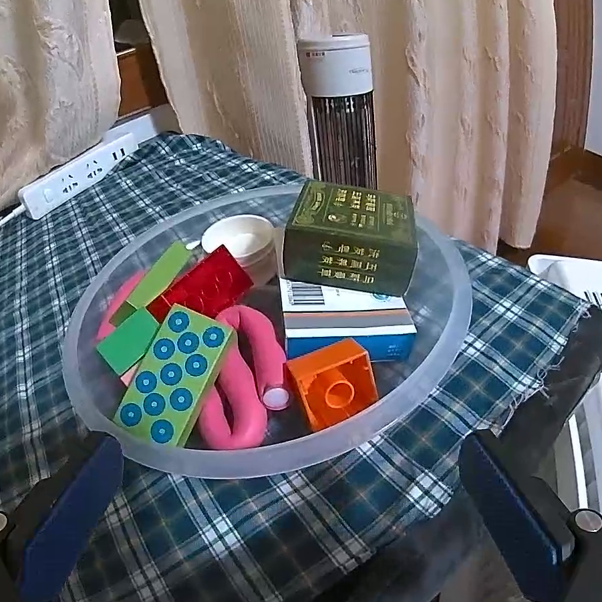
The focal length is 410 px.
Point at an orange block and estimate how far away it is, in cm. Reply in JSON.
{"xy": [333, 379], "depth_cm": 16.8}
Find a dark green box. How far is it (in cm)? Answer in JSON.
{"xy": [348, 238], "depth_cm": 19.3}
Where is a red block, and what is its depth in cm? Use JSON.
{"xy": [214, 282], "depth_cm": 23.3}
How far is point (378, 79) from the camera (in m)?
0.77
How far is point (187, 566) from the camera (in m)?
0.14
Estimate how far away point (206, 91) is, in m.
0.60
